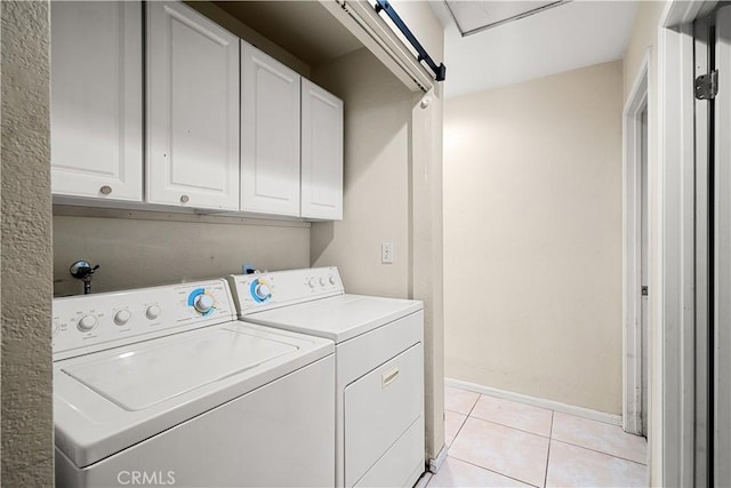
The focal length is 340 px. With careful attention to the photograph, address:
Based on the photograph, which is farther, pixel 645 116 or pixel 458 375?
pixel 458 375

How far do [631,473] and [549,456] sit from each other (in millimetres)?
385

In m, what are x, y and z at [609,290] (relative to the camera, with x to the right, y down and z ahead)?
(1.69, 0.32, 2.36)

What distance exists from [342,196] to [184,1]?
1.18 m

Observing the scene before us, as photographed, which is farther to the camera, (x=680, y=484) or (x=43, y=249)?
(x=680, y=484)

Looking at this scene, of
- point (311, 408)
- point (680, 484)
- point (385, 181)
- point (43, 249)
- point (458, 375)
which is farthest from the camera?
point (458, 375)

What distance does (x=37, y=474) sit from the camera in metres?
0.36

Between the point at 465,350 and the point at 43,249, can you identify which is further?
the point at 465,350

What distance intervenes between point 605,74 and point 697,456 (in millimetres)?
2295

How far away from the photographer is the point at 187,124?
126cm

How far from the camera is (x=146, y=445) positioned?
2.11 ft

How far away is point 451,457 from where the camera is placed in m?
1.98

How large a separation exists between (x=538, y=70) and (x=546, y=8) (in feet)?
2.41

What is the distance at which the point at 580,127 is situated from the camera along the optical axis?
243cm

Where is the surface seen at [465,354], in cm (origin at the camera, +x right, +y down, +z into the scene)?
(84, 93, 286)

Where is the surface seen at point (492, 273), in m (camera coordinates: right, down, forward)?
(1.02, 0.24, 2.74)

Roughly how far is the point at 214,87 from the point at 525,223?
2273mm

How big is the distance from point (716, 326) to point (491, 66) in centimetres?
200

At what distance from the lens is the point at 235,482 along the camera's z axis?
2.62ft

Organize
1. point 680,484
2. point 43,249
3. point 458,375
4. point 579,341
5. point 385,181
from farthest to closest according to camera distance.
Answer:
point 458,375
point 579,341
point 385,181
point 680,484
point 43,249

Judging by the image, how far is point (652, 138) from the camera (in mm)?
1520

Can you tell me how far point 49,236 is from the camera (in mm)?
377

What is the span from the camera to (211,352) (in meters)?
1.04
